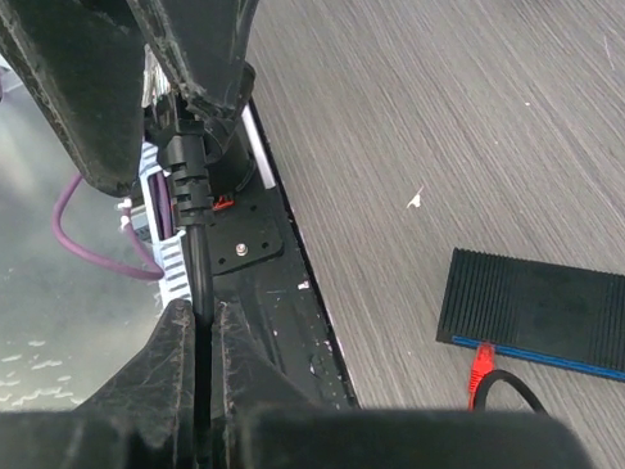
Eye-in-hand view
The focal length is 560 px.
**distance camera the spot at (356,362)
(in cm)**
43.0

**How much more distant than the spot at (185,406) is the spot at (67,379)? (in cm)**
38.0

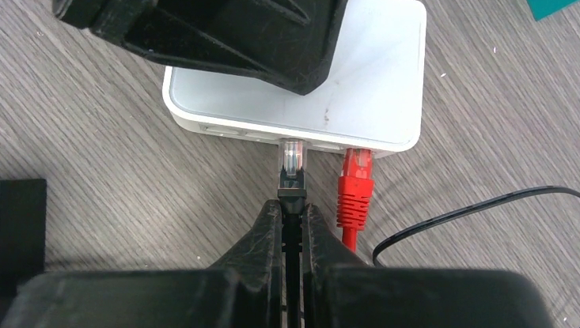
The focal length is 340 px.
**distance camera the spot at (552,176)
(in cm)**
18.5

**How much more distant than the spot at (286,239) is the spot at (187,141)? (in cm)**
4.9

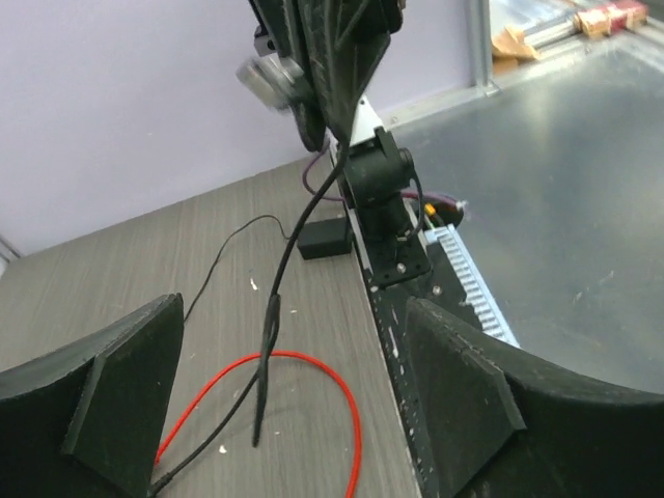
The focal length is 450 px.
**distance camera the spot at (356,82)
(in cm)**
19.8

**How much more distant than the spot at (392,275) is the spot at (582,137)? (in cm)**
9.3

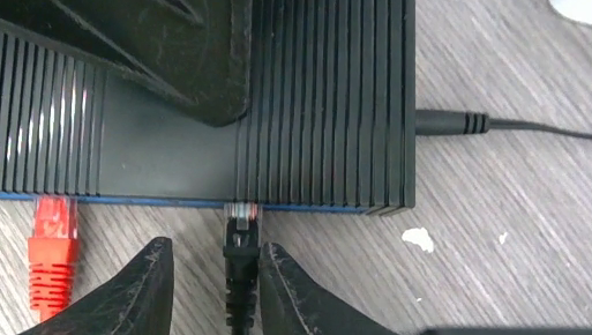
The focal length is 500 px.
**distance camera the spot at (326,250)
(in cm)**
16.5

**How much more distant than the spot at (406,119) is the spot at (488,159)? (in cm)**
2.8

